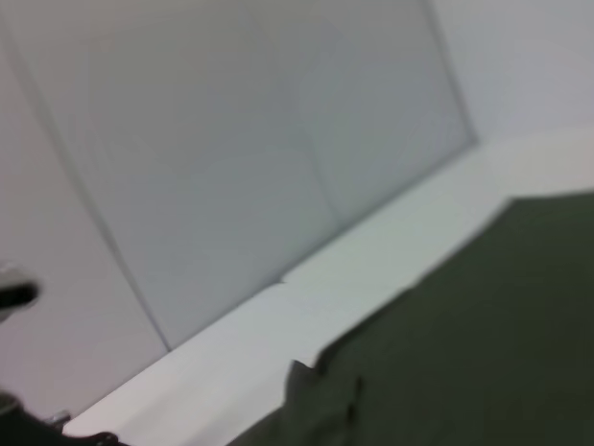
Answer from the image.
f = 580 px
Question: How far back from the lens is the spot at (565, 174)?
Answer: About 85.5 centimetres

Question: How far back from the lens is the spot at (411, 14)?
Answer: About 115.1 centimetres

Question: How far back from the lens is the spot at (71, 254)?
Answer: About 81.1 centimetres

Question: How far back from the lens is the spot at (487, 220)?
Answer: About 80.8 centimetres

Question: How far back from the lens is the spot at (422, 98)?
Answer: About 116.9 centimetres

